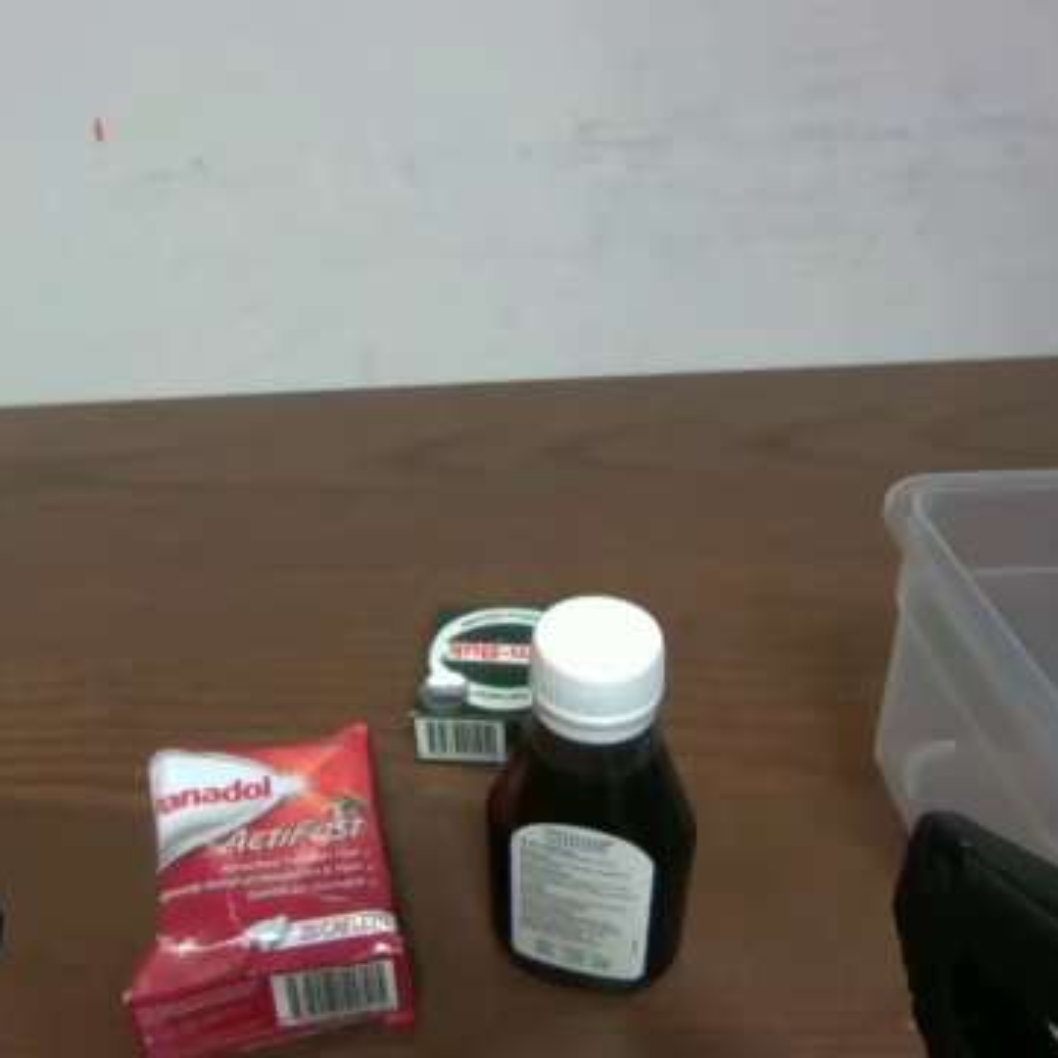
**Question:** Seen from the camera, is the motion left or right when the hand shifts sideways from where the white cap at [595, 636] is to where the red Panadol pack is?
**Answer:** left

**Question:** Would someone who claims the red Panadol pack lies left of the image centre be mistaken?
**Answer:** no

